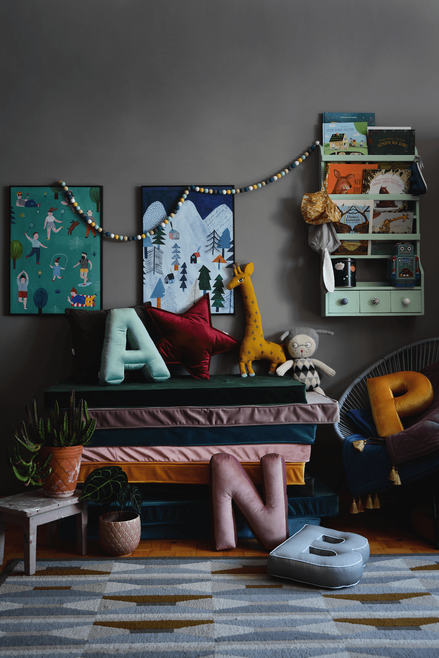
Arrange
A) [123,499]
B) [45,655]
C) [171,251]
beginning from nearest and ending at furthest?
[45,655], [123,499], [171,251]

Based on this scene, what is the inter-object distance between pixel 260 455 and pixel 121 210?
62.4 inches

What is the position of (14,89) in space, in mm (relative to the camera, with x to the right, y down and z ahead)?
(-1183, -1386, 2641)

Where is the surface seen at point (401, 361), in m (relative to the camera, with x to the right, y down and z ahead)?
(1.08, 0.19, 2.73)

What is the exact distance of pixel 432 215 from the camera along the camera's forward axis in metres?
2.74

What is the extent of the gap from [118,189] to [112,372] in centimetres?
110

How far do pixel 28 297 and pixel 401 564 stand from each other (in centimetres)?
229

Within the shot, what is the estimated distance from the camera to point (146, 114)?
2.67 m

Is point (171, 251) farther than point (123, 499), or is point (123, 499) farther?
point (171, 251)

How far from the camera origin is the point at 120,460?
6.97 feet

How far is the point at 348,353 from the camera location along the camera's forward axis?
272 cm

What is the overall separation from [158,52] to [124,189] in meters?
0.83

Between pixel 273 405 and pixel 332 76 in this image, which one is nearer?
pixel 273 405

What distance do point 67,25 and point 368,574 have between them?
3.20m

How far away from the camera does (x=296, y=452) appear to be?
2.14 metres

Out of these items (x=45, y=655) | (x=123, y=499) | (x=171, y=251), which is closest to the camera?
(x=45, y=655)

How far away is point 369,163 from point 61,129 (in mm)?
1808

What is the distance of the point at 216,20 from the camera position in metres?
2.67

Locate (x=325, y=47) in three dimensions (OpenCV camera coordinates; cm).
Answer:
(63, -166, 270)

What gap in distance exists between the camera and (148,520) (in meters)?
2.12

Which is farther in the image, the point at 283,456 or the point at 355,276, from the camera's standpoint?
the point at 355,276

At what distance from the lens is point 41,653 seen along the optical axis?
135cm

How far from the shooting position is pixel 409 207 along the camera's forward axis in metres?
2.69
